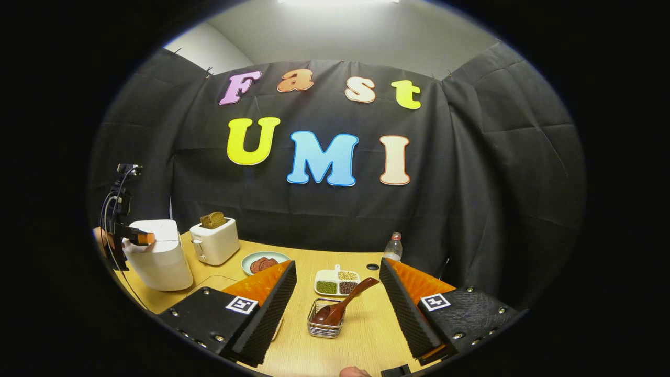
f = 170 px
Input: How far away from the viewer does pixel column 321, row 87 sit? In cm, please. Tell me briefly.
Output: The estimated depth of pixel column 321, row 87 from the camera is 83.3 cm.
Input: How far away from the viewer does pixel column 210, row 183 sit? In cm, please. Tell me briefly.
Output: The estimated depth of pixel column 210, row 183 from the camera is 82.5 cm.
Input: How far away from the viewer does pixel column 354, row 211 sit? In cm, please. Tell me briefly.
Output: The estimated depth of pixel column 354, row 211 from the camera is 85.1 cm.
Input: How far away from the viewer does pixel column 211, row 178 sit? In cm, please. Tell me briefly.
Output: The estimated depth of pixel column 211, row 178 from the camera is 82.3 cm.
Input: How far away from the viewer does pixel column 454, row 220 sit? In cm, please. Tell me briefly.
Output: The estimated depth of pixel column 454, row 220 from the camera is 68.1 cm.
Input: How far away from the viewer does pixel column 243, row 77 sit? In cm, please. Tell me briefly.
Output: The estimated depth of pixel column 243, row 77 from the camera is 77.7 cm.
